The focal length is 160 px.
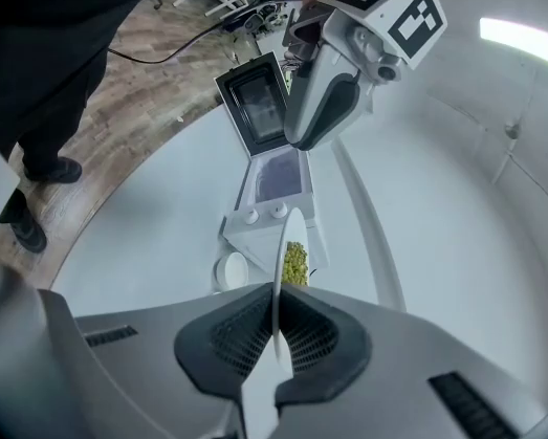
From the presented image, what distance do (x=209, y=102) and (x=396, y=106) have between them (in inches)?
113.20

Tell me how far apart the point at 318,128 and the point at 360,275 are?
1411 mm

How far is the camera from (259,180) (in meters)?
0.607

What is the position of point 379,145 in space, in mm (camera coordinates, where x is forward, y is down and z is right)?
(1824, -1035, 1492)

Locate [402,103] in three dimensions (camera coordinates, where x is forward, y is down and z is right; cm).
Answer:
(172.7, -187.3, 210.3)

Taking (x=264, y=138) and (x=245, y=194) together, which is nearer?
(x=245, y=194)

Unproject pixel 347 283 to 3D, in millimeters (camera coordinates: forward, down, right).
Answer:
(1244, 558, 623)

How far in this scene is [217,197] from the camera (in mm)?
434

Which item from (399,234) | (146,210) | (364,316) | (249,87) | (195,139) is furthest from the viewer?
(399,234)

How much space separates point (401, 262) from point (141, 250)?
1495 mm

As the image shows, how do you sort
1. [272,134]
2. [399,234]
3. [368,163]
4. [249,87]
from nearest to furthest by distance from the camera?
[249,87] < [272,134] < [399,234] < [368,163]

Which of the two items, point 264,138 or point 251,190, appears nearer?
point 251,190

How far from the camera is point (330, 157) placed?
2.297 meters

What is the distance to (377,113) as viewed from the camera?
1996 mm

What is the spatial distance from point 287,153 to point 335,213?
1263mm

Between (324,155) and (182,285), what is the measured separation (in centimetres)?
261.8

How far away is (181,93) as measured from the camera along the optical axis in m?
1.196

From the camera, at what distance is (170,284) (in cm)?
25.1

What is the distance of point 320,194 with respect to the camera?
195.0 cm

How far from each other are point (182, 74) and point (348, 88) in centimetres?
206.6

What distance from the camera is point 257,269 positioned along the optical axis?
57.5 cm

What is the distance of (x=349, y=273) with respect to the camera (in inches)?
50.48
